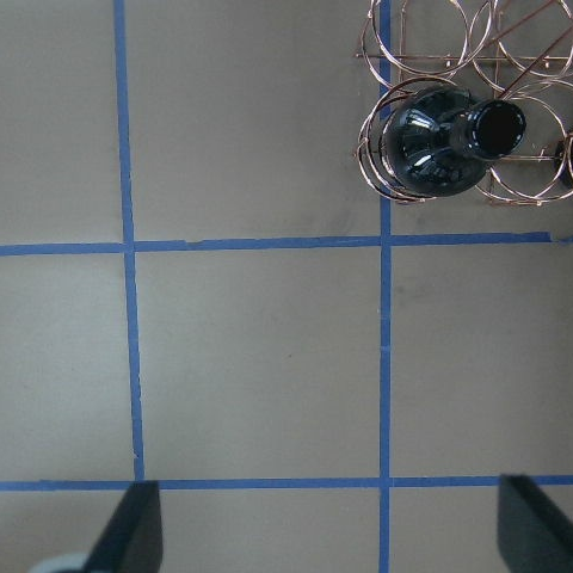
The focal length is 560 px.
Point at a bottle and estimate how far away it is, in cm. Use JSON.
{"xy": [444, 136], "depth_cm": 32.6}
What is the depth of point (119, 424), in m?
0.55
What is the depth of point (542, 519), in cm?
12.1
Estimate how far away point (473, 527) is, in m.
0.56
